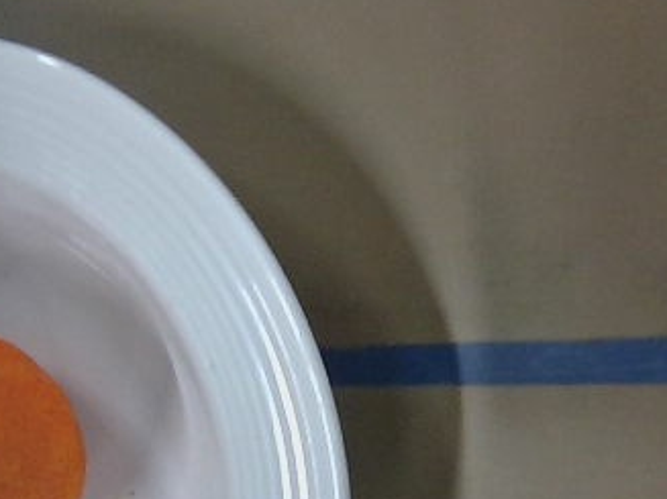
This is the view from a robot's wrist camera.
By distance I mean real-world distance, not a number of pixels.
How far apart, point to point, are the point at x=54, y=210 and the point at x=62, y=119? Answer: Straight-line distance, the point at x=54, y=210 to the point at x=62, y=119: 0.025 m.
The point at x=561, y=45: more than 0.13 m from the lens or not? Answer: Yep
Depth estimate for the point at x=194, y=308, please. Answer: The point at x=194, y=308 has a depth from the camera of 0.209 m.
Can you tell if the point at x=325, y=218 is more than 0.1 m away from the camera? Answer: Yep
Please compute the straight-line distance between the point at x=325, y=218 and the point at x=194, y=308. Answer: From the point at x=325, y=218 to the point at x=194, y=308 it is 0.039 m.
